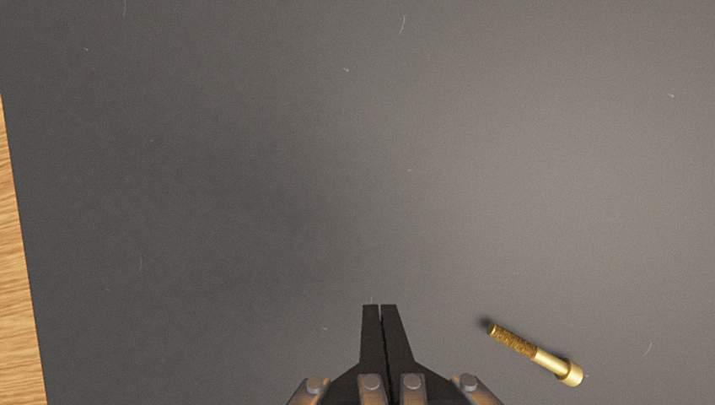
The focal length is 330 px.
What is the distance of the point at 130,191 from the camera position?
8.07 inches

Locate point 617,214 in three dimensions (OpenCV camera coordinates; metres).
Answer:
(0.130, 0.006, 0.166)

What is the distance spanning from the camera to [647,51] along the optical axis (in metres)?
0.149

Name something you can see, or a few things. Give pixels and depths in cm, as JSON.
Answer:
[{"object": "bolt", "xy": [538, 354], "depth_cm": 17.8}]

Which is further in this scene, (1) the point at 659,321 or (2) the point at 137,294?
(2) the point at 137,294

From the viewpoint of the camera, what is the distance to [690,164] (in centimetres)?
15.6

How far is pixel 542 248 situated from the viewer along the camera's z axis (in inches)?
6.89

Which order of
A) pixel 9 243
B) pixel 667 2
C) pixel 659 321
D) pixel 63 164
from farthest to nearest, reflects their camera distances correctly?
pixel 9 243 → pixel 63 164 → pixel 659 321 → pixel 667 2

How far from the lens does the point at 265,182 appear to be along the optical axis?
0.190 m

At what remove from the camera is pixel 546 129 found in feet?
0.532

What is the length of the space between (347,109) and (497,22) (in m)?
0.081

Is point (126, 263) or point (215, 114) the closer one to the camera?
point (215, 114)

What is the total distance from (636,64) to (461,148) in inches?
3.29

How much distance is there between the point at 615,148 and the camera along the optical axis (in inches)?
6.28

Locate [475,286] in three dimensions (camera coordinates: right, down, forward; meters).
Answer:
(0.066, 0.047, 0.185)

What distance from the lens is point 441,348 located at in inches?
7.74

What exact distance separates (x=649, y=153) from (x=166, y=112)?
25.2 cm

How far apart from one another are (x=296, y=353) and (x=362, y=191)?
0.375ft
